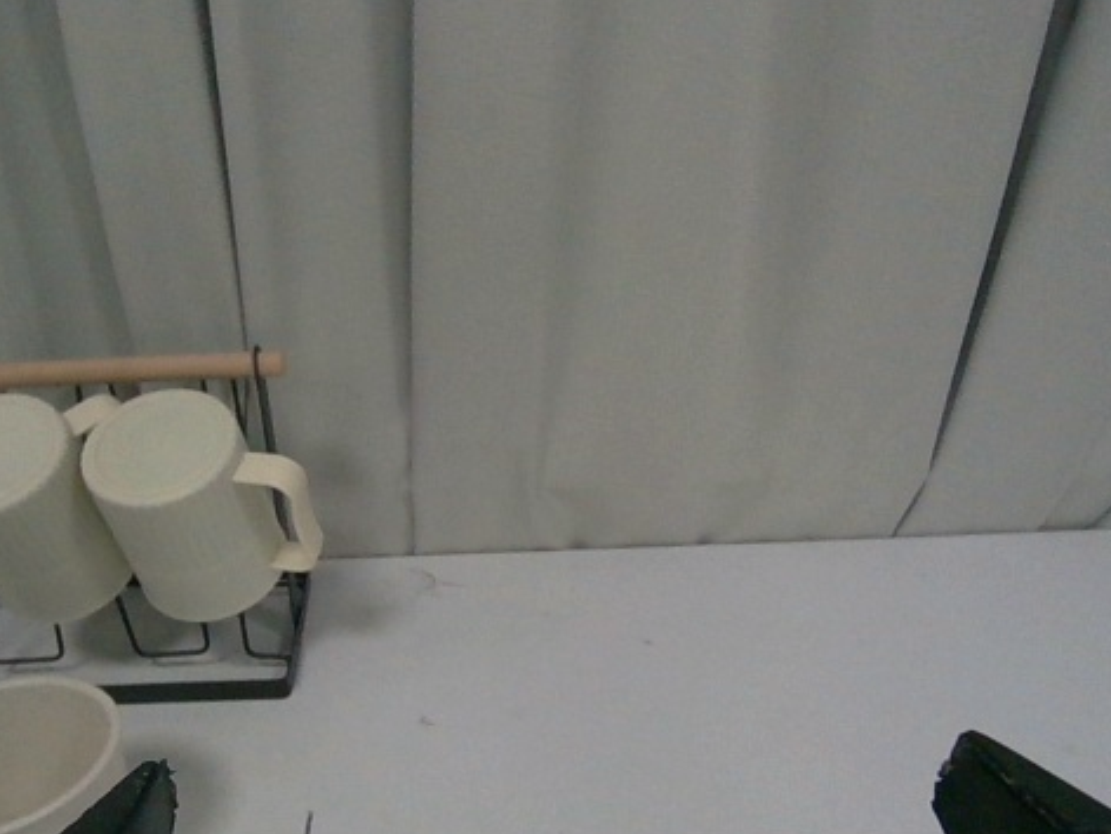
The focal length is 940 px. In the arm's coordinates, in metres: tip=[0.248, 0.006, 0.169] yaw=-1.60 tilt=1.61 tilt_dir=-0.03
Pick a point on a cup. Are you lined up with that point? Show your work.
Cup: at (177, 486)
Spot straight below the gripper: below the picture
Offset right in the picture ≈ -0.132 m
Offset up in the picture ≈ 0.309 m
Picture right, in the arm's axes = (cos(yaw), sin(yaw)) = (cos(-1.60), sin(-1.60)) = (-0.029, -1.000)
Picture up, in the arm's axes = (-sin(yaw), cos(yaw)) = (1.000, -0.029)
Move = offset right × picture right + offset up × picture up = -0.132 × (-0.029, -1.000) + 0.309 × (1.000, -0.029) = (0.313, 0.123) m
Target = tip + move = (0.248, 0.006) + (0.313, 0.123) = (0.561, 0.129) m
Distance to move = √(0.313² + 0.123²) = 0.336 m
Lined up (within 0.02 m)? 0.336 ≥ 0.02, so no
